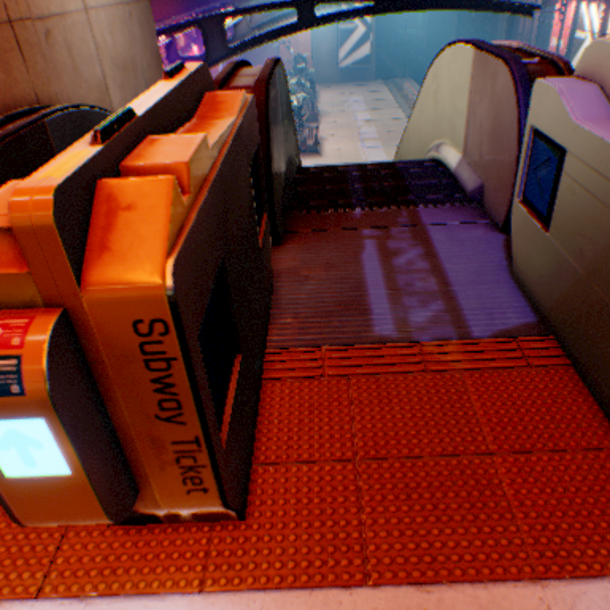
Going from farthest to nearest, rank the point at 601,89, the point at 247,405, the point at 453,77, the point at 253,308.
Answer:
the point at 453,77 → the point at 601,89 → the point at 253,308 → the point at 247,405

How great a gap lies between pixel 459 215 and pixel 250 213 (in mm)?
2061

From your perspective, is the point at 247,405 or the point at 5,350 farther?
the point at 247,405

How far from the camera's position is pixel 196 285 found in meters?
1.29

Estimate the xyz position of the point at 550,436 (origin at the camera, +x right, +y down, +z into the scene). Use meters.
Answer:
(0.98, 0.53, 1.97)

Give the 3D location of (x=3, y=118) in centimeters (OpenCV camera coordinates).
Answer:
(-248, -152, 441)

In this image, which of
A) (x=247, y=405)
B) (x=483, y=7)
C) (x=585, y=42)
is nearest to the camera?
(x=247, y=405)

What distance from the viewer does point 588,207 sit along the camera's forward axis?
2145 mm

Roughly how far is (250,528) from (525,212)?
2.21m

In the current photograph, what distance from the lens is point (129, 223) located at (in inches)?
46.6

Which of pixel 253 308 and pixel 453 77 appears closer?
pixel 253 308

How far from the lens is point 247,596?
152 cm

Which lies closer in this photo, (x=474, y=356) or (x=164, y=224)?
(x=164, y=224)

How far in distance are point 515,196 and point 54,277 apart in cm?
263

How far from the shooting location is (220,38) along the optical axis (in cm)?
1617

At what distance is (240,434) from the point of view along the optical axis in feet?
5.75

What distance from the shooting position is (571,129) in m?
2.29

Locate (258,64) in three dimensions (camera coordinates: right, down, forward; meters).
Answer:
(-3.82, -19.85, 44.20)

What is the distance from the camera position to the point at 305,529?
169 centimetres

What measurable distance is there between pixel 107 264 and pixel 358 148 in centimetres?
2820

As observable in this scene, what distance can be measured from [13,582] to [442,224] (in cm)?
321

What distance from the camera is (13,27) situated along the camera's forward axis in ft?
16.4

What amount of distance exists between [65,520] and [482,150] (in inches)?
147
